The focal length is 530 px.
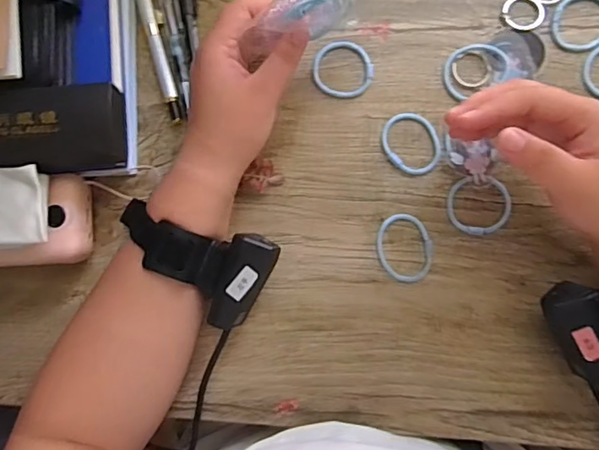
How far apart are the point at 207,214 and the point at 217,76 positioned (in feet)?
0.31

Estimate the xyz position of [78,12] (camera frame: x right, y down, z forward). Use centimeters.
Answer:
(-17.1, -16.5, 41.1)

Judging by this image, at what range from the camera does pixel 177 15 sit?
444mm

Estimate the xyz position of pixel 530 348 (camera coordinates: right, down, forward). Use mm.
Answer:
(177, 95, 413)

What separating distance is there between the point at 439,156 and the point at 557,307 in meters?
0.14

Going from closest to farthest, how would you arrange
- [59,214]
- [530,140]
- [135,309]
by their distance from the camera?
[530,140], [135,309], [59,214]

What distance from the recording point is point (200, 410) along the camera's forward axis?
41.5 cm

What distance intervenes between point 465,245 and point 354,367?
0.13m

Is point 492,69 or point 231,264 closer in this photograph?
point 231,264

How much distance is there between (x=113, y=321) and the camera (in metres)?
0.36

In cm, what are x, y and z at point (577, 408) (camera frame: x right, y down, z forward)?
(21.0, 13.8, 40.7)

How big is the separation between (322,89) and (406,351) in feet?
0.72

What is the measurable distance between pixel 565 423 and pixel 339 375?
173 mm

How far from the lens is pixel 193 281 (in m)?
0.38

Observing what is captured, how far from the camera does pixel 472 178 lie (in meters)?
0.42

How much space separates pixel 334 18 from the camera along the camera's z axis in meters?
0.38

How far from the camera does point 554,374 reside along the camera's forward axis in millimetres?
410

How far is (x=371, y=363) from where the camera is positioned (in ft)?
1.38

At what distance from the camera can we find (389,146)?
431 millimetres

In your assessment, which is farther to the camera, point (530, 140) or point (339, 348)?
point (339, 348)

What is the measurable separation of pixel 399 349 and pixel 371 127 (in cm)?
17.8

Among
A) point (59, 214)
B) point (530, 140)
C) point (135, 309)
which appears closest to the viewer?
point (530, 140)

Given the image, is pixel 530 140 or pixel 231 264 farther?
pixel 231 264
